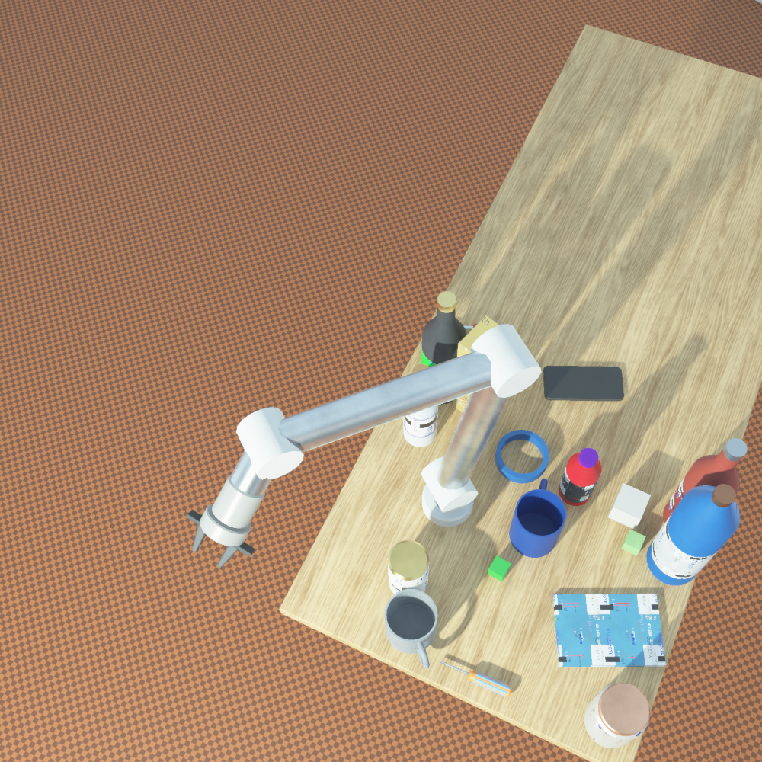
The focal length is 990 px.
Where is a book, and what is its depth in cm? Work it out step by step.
Pixel: (608, 630)
Edges: (555, 630), (661, 630)
Apparent size = 661 - 555 = 106 px
Actual size: about 17.1 cm
Depth = focal length * actual size / apparent size = 990 * 17.1 / 106 = 159.7 cm
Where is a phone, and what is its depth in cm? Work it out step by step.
Pixel: (583, 383)
Edges: (543, 382), (622, 384)
Apparent size = sqrt((622 - 543)^2 + (384 - 382)^2) = 79 px
Actual size: about 14.6 cm
Depth = focal length * actual size / apparent size = 990 * 14.6 / 79 = 183.0 cm
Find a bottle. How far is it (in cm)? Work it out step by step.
Pixel: (580, 477)
Edges: (565, 470), (596, 483)
Apparent size = sqrt((596 - 565)^2 + (483 - 470)^2) = 34 px
Actual size: about 5.4 cm
Depth = focal length * actual size / apparent size = 990 * 5.4 / 34 = 157.2 cm
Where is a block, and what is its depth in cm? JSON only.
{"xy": [498, 568], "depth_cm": 164.4}
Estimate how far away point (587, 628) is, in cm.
161.2
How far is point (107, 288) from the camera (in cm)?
304.7
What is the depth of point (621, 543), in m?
1.69
